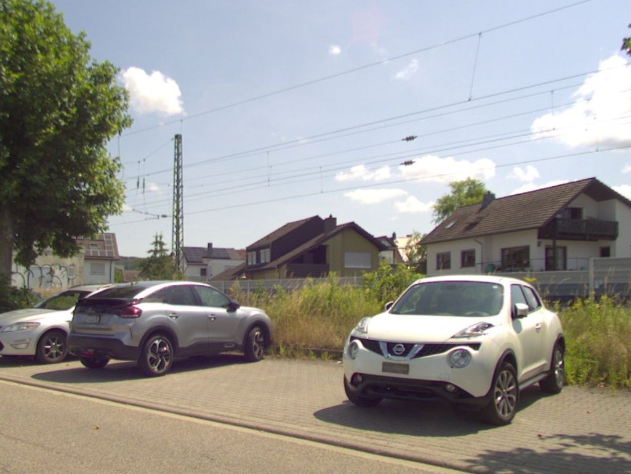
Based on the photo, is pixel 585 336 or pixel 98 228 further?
pixel 98 228

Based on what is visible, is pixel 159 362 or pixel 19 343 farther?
pixel 19 343

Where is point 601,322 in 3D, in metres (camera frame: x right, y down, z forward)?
(4.67, 1.40, 10.94)

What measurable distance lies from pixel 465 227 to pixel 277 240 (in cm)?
1535

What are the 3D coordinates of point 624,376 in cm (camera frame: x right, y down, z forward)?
(432, 194, 938)

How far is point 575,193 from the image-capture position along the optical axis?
4533 centimetres

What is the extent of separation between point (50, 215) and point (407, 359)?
37.2 ft

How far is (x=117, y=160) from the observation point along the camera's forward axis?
54.7 ft

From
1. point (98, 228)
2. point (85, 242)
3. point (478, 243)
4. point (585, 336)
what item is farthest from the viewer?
point (478, 243)

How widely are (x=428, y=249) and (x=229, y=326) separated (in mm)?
45932

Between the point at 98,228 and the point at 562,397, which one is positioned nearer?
the point at 562,397

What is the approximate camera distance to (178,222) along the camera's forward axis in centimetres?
4217

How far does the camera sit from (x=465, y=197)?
213 ft

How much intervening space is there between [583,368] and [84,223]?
37.0 ft

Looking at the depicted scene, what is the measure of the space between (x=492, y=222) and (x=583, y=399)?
140ft

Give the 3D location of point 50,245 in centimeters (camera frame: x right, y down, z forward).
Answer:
(-654, 17, 1444)

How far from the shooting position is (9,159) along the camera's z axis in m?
13.6

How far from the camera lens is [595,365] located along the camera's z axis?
9.84m

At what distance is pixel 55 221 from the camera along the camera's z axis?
15.1 meters

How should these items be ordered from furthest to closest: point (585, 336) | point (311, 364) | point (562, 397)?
point (311, 364) > point (585, 336) > point (562, 397)

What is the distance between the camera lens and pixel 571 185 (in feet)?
154

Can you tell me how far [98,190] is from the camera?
1622 cm

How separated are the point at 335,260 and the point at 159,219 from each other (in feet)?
49.6
